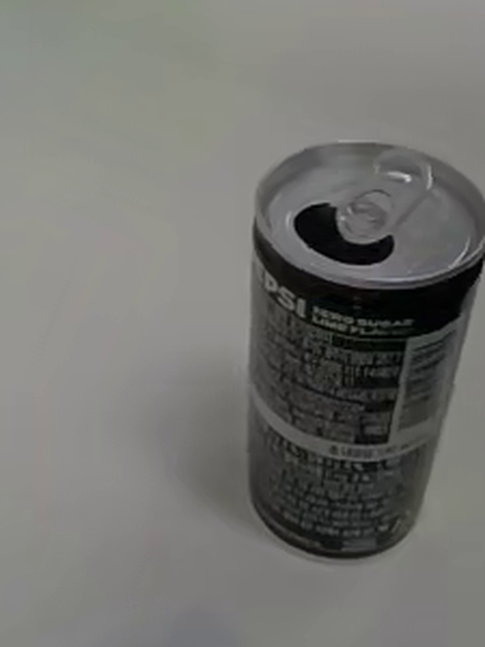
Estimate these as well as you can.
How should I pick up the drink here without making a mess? Keep it upright and grip the sides gently.
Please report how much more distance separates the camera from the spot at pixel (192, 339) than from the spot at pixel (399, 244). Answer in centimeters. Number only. 11.9
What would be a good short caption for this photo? Opened Pepsi can on a pale surface
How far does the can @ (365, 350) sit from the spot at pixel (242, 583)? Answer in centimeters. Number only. 8.7
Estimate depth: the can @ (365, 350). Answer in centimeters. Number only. 17.9
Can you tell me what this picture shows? An opened, mostly black Pepsi Zero Sugar can with a silver top stands on a plain, light grey surface.
